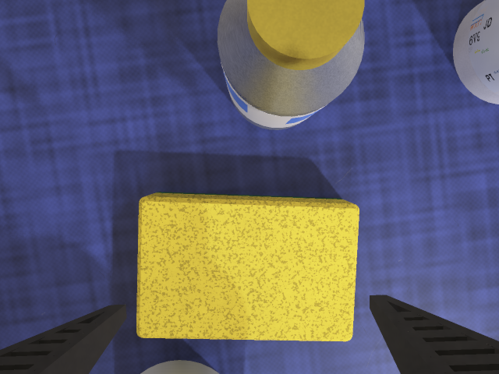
Query: Give me the side offset to the bottle located at <288, 56>, measured from the fingertips. (in meters)
Result: right 0.01
Query: Give me the side offset to pixel <468, 281>, measured from the fingertips. (in meters)
Result: right 0.12
Query: Give me the side offset to pixel <51, 268>, measured from the fingertips. (in meters)
Result: left 0.11
Query: Can you tell me the distance from the gripper's fingers to the sponge? (in meters) Digits only.
Result: 0.07
